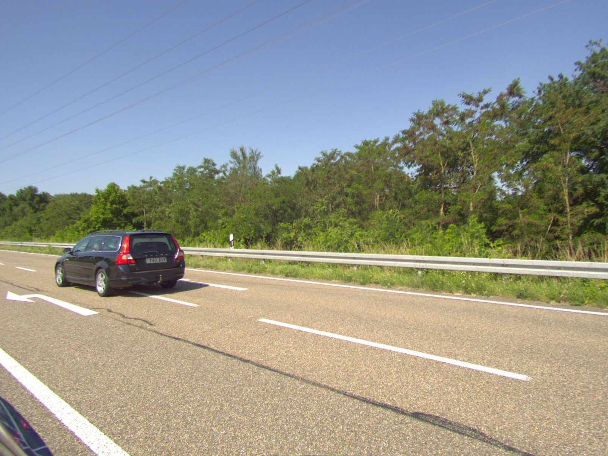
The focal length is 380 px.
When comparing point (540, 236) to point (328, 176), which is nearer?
point (540, 236)

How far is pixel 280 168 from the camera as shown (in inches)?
1229

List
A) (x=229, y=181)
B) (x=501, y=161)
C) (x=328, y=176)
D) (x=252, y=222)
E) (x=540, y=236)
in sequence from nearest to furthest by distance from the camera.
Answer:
(x=540, y=236) → (x=501, y=161) → (x=328, y=176) → (x=252, y=222) → (x=229, y=181)

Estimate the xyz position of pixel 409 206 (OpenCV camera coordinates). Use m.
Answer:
(6.68, -1.33, 24.00)

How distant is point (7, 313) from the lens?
721 cm

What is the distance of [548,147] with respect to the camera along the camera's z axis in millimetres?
18144

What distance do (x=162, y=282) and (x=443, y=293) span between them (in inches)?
236

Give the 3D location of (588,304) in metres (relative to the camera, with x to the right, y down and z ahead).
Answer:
(5.17, 1.36, 6.82)

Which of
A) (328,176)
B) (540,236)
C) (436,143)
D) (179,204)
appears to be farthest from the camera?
(179,204)

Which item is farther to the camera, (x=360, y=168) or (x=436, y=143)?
(x=360, y=168)

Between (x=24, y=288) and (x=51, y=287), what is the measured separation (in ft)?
2.20

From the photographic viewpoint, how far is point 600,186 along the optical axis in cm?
1664

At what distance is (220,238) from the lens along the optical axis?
2668 centimetres

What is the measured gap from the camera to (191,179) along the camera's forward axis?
3397 centimetres

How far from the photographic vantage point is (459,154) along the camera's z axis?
22037 millimetres

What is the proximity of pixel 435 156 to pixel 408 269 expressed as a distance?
1048cm

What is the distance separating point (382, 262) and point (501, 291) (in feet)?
10.1

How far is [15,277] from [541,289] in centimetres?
1654

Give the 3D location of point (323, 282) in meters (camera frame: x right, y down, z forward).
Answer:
(0.54, 1.49, 10.57)

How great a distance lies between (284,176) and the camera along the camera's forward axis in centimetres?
2825

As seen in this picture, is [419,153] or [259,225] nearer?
[419,153]

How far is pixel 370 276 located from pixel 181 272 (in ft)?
15.7

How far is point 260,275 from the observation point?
1259 cm
